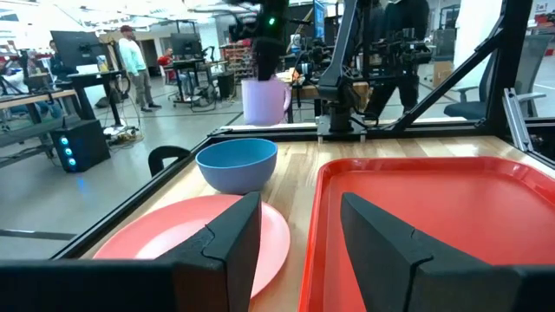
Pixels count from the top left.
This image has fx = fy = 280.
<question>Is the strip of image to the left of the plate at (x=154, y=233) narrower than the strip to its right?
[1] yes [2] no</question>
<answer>1</answer>
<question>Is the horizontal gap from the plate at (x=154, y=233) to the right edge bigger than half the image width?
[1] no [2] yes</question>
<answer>2</answer>
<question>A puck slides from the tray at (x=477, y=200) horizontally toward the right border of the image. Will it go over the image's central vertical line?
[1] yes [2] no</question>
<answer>2</answer>
